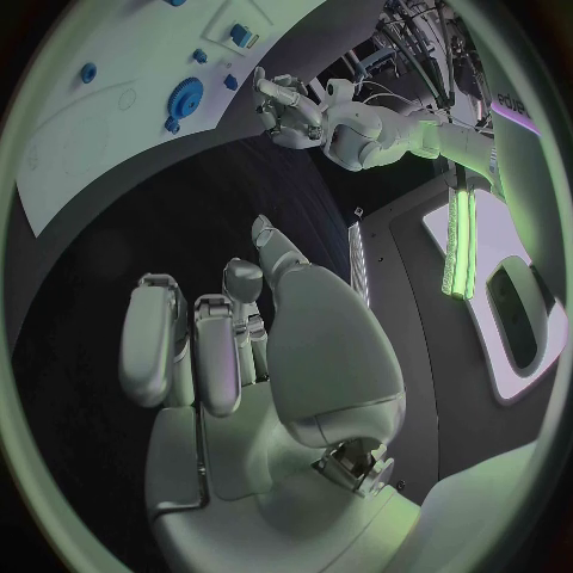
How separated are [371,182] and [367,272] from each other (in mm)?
1378

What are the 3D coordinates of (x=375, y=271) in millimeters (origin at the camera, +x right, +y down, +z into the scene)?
(1222, -156, 1898)

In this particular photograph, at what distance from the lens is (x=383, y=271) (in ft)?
5.917

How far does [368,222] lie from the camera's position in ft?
8.350

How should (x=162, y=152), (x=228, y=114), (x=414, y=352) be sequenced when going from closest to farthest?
(x=162, y=152) → (x=228, y=114) → (x=414, y=352)

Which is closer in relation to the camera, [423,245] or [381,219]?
[423,245]

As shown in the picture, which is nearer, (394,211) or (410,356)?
(410,356)

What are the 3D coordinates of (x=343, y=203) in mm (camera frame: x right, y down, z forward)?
(1071, -1165, 2563)

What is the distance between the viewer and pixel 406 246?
1727mm

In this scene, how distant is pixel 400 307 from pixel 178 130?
6.273ft

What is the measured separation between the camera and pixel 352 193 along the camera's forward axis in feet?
8.051

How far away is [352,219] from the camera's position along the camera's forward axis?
2659mm

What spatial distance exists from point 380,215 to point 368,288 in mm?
1353

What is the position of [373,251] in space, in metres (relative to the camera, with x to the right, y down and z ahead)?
(1.331, -0.412, 2.116)

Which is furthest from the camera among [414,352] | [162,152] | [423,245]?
[423,245]

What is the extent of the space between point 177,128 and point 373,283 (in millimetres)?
2107

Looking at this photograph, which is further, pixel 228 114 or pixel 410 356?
pixel 410 356

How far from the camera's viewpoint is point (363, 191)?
2398mm

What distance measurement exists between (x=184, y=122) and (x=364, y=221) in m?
3.042

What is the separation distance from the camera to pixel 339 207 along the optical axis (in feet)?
8.555

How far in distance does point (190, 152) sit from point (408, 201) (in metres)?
3.087

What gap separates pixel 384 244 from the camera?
2025 millimetres

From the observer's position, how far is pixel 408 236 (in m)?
1.768
